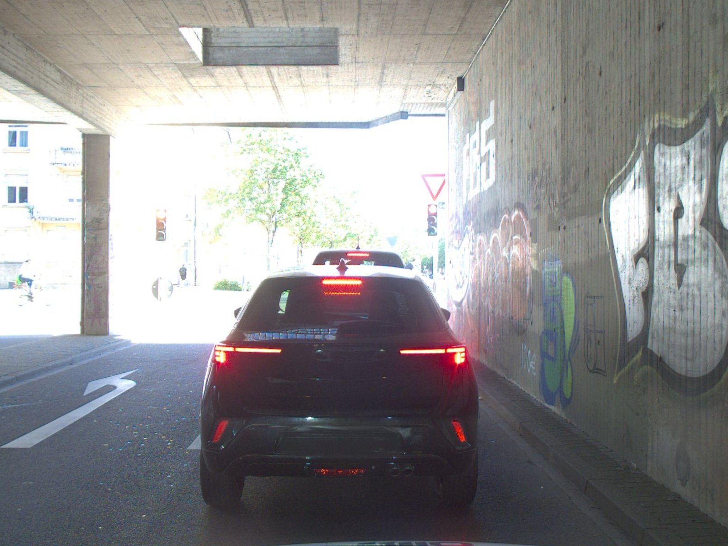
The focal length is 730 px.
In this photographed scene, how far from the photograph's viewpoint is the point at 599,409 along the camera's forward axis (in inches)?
250

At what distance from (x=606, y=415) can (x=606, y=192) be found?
1.81 m

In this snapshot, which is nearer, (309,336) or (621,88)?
(309,336)

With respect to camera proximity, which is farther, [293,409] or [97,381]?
[97,381]

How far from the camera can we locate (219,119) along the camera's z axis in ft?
55.7

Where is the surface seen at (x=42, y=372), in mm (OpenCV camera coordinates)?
(-4584, 1356, 10587)

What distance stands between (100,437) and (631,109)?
5286mm

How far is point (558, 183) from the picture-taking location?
7634mm

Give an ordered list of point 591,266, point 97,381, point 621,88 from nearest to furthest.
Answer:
point 621,88 → point 591,266 → point 97,381

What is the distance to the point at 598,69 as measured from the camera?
21.1 ft

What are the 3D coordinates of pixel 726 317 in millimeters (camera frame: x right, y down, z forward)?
(2126, 250, 4270)

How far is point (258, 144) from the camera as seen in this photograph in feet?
178

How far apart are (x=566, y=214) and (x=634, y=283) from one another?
1.85 m

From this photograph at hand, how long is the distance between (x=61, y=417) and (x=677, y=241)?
6060 millimetres

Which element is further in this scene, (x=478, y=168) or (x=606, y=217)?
(x=478, y=168)

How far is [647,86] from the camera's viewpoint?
17.9ft

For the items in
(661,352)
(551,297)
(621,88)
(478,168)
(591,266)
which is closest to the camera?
(661,352)

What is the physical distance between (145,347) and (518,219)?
26.5 ft

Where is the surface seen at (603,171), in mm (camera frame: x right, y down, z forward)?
(2054, -829, 6268)

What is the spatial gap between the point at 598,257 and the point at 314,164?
51582 millimetres

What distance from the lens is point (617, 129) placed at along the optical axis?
598 centimetres

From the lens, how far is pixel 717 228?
14.4 feet

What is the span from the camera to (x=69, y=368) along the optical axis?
11.1 metres
